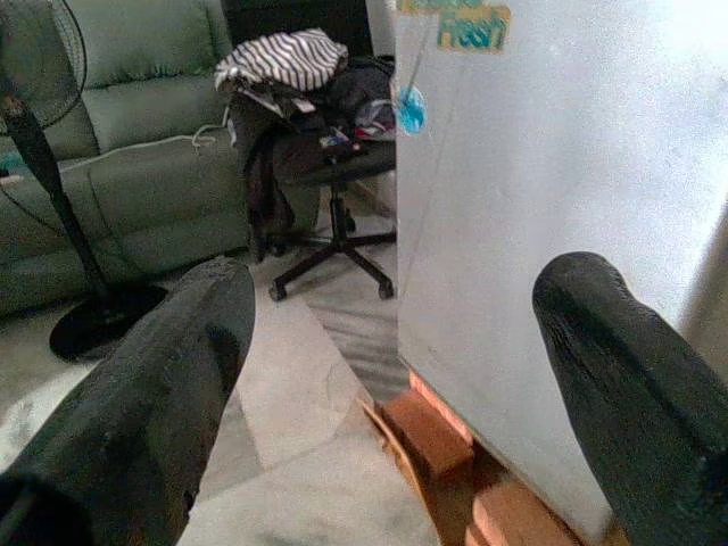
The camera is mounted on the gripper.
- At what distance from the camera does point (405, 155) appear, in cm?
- ~67.3 centimetres.
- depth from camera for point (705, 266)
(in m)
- ~0.368 metres.
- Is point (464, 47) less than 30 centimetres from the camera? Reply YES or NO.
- NO.
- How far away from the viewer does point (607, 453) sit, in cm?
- ~7.6 centimetres.
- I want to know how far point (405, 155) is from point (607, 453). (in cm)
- ~62.8 centimetres.
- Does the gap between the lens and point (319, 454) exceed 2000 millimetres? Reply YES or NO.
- NO.
